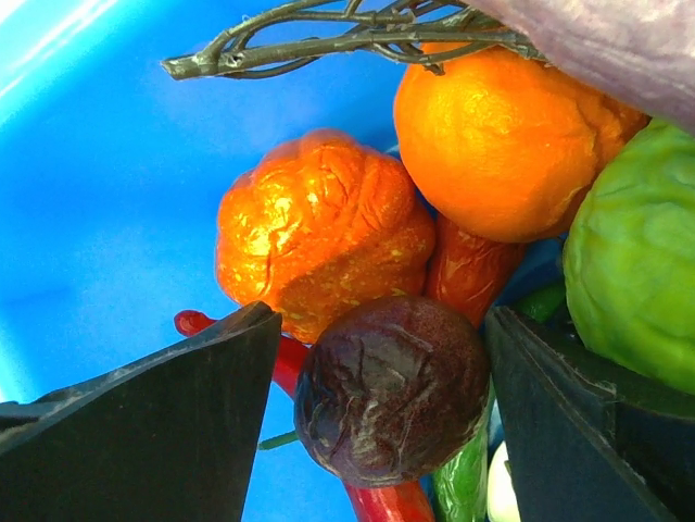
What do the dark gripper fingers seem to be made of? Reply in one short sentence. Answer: They seem to be made of a black rubber or plastic.
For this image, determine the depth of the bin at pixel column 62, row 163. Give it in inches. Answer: roughly 4.9 inches
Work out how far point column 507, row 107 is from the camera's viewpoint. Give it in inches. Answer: roughly 4.2 inches
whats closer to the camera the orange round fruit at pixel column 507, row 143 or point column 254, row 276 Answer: the orange round fruit at pixel column 507, row 143
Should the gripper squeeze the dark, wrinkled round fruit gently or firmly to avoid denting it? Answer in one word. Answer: Gently
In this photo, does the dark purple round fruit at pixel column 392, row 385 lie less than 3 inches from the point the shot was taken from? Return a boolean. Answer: false
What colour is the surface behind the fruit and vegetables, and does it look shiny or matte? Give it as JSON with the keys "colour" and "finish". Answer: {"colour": "blue", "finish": "shiny"}
